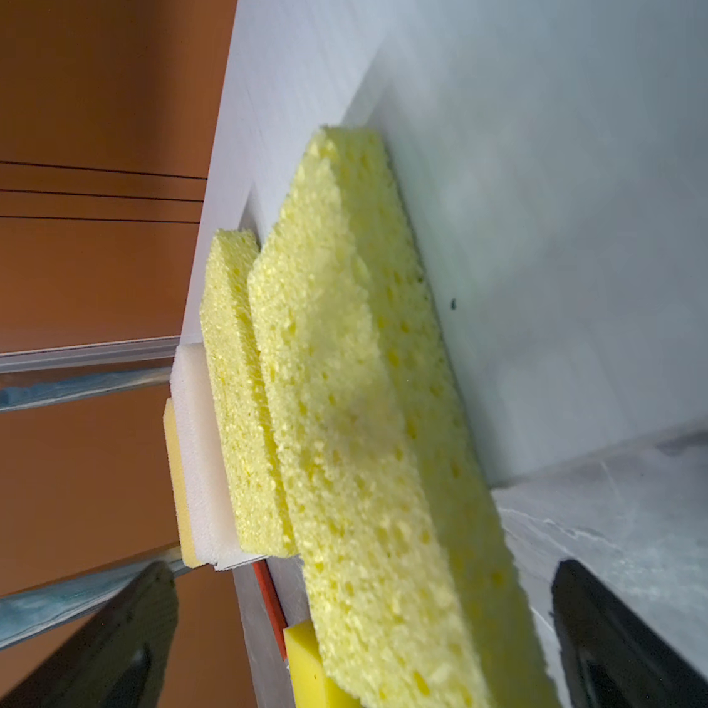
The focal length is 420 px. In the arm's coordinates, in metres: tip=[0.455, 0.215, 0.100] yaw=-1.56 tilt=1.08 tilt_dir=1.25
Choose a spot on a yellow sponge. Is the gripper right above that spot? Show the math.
Yellow sponge: pixel (236, 383)
Spot straight below the gripper: (370, 577)
Gap right in the image ≈ -0.100 m
Gap up in the image ≈ 0.019 m
Image right, in the arm's axes = (cos(yaw), sin(yaw)) = (cos(-1.56), sin(-1.56)) = (0.011, -1.000)
Image up, in the arm's axes = (-sin(yaw), cos(yaw)) = (1.000, 0.011)
Move = gap right · image right + gap up · image up = -0.100 · (0.011, -1.000) + 0.019 · (1.000, 0.011) = (0.018, 0.100) m
New position = tip + move = (0.455, 0.215) + (0.018, 0.100) = (0.473, 0.315) m
Distance to move = √(0.018² + 0.100²) = 0.102 m
Lined up (within 0.02 m)? 0.102 ≥ 0.02, so no
